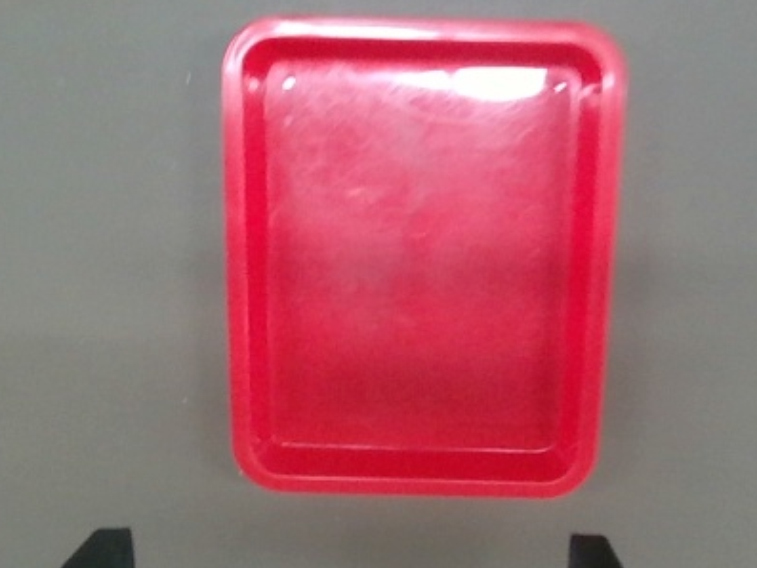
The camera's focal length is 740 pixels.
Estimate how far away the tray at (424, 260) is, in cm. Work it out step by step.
Real size: about 33.3 cm
Opposite edges: (416, 494), (424, 19)
Apparent size = sqrt((424 - 416)^2 + (494 - 19)^2) = 475 px
Distance from the camera = focal length * real size / apparent size = 740 * 33.3 / 475 = 51.9 cm
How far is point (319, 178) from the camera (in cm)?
52.6
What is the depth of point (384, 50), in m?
0.498
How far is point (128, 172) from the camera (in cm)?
52.8
